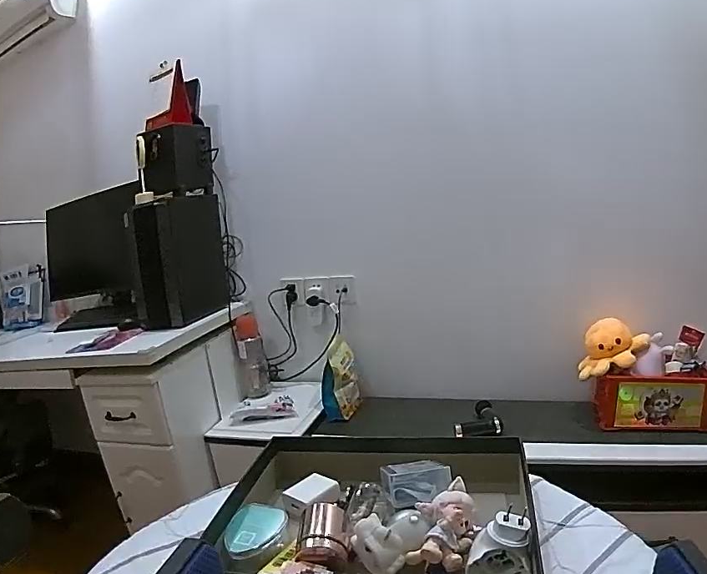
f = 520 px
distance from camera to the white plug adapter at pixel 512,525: 35.9 cm
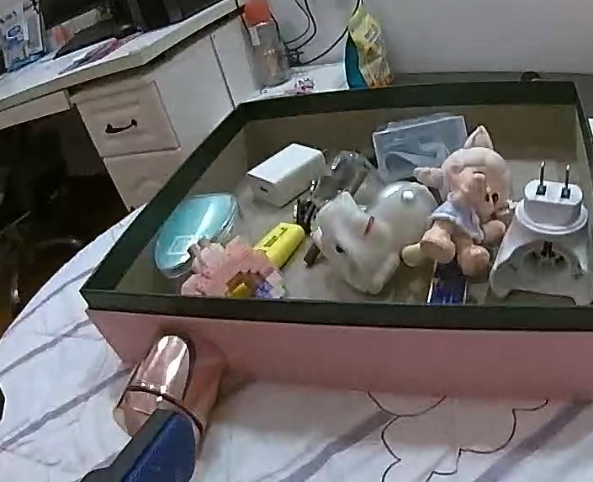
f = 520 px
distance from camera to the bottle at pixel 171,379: 24.6 cm
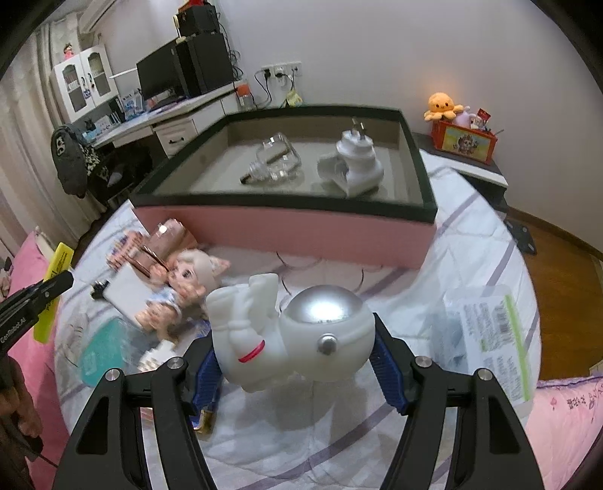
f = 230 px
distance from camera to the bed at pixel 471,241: 17.1 cm
